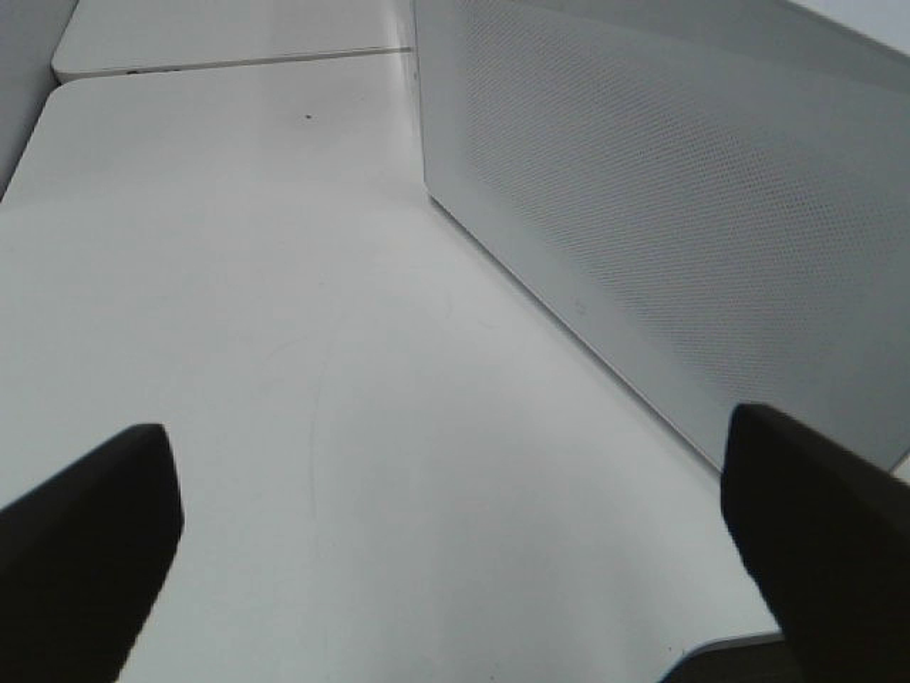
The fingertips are 9.9 in off the table.
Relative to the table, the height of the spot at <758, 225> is 6.6 in.
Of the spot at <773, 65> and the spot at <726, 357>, the spot at <773, 65> is higher.
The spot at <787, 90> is 8.9 in above the table.
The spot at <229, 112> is 0.0 in above the table.
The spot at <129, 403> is 0.0 in above the table.
